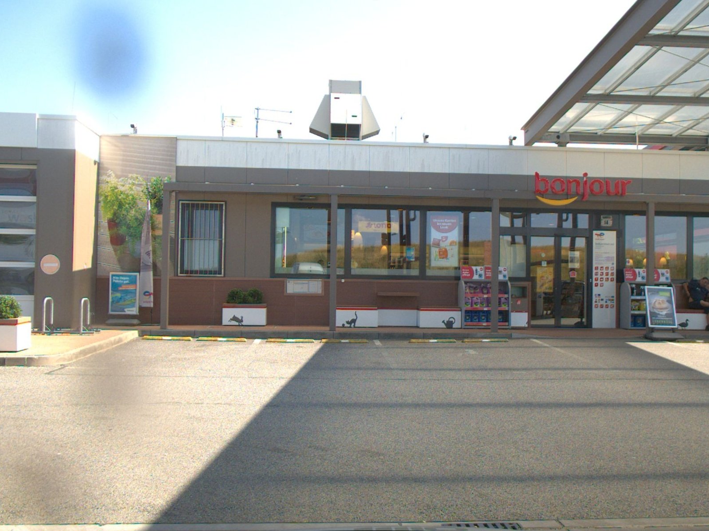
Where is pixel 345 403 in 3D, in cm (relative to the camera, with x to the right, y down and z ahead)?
(-11, 153, 830)

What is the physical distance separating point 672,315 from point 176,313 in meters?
11.5

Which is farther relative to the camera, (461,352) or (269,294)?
(269,294)

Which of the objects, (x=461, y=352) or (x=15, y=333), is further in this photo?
(x=461, y=352)

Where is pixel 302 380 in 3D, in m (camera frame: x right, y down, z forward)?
(-0.71, 1.52, 9.90)

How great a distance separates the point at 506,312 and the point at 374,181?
448 centimetres

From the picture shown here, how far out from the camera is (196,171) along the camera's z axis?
17412 mm

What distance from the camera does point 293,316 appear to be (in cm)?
1743

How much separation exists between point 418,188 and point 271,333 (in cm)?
449

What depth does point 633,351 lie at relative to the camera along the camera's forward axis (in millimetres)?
13558

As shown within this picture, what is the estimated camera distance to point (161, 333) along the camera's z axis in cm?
1553

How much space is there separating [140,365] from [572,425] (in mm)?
6833

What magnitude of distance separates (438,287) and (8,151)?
1011cm

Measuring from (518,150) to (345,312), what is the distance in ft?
19.2

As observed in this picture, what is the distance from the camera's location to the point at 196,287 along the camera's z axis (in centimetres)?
1730

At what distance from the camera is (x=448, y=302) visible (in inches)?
695

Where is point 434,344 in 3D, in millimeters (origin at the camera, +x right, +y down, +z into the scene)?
(1638, 1540, 14576)

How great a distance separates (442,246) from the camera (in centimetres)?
1803

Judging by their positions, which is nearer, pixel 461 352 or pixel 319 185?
pixel 461 352

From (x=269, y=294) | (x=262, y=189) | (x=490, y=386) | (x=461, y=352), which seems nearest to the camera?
(x=490, y=386)

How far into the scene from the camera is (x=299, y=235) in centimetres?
2172

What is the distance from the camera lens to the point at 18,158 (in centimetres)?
1548

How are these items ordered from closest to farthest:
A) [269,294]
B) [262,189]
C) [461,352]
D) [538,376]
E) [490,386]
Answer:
1. [490,386]
2. [538,376]
3. [461,352]
4. [262,189]
5. [269,294]
